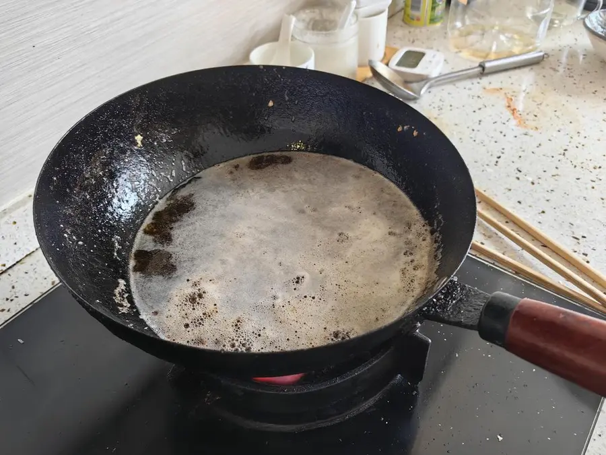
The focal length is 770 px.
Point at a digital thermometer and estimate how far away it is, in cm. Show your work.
Position in the image: (417, 63)
Endpoints: (388, 63), (443, 63)
Size in the image = 443 - 388 = 55 px
Actual size: about 6.0 cm
Depth = focal length * actual size / size in the image = 770 * 6.0 / 55 = 84.0 cm
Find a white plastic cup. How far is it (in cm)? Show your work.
Position in the image: (295, 54)
Endpoints: (250, 54), (314, 56)
Size in the image = sqrt((314 - 250)^2 + (56 - 54)^2) = 64 px
Actual size: about 6.7 cm
Depth = focal length * actual size / size in the image = 770 * 6.7 / 64 = 80.6 cm
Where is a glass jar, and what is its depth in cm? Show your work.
Position in the image: (328, 39)
Endpoints: (306, 9), (355, 77)
Size in the image = sqrt((355 - 306)^2 + (77 - 9)^2) = 84 px
Actual size: about 9.0 cm
Depth = focal length * actual size / size in the image = 770 * 9.0 / 84 = 82.5 cm
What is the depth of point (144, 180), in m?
0.69
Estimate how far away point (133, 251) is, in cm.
65.1
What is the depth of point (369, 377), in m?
0.58
